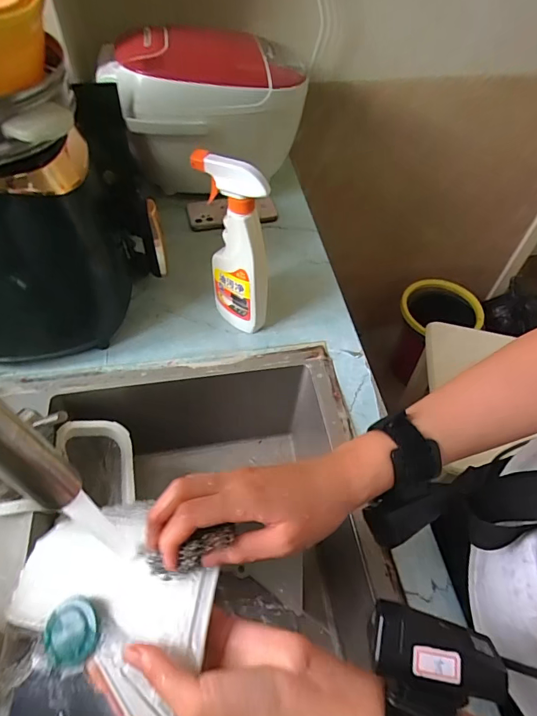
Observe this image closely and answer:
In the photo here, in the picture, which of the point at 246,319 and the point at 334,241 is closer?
the point at 246,319

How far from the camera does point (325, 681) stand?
0.785 ft

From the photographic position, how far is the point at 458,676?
22.5 centimetres

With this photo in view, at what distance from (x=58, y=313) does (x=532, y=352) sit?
581 millimetres

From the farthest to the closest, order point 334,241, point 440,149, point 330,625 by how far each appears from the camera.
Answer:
1. point 334,241
2. point 440,149
3. point 330,625

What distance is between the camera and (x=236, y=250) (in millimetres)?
552

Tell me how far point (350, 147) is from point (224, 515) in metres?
1.180

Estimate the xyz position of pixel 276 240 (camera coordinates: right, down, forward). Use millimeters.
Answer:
(16, -219, 803)

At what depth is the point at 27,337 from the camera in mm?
613

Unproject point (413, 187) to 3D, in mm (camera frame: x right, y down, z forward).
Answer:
(460, -539, 1360)

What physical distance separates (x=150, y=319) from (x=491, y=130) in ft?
3.764

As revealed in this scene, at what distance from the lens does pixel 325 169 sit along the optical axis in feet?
4.050

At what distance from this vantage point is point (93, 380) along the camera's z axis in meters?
0.597

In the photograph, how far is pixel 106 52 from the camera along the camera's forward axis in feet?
2.521

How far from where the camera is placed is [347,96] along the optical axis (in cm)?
103.2

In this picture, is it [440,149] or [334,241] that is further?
[334,241]

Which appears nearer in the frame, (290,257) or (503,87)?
(290,257)

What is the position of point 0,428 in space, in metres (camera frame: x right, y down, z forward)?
(-0.116, 0.031, 0.186)

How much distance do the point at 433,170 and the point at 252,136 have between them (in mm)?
761

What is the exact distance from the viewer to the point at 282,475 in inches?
11.57

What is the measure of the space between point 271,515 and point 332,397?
0.335m

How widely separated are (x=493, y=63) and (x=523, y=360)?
1.014 m

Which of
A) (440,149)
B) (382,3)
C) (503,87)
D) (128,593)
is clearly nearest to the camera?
(128,593)
